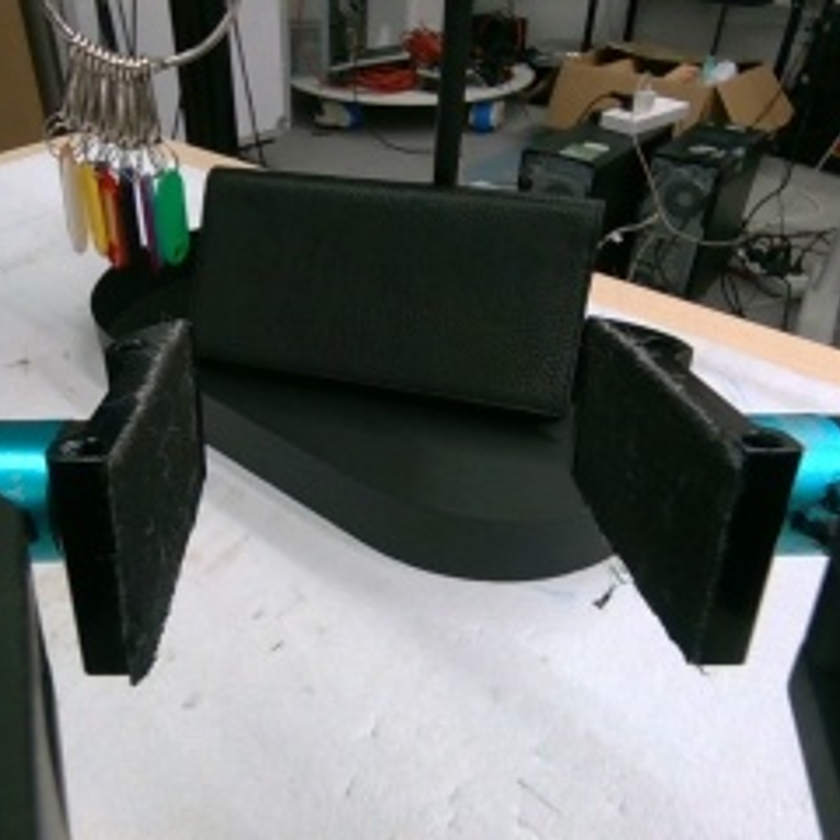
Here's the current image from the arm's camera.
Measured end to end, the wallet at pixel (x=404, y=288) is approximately 182mm.
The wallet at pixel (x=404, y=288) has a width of 94mm.
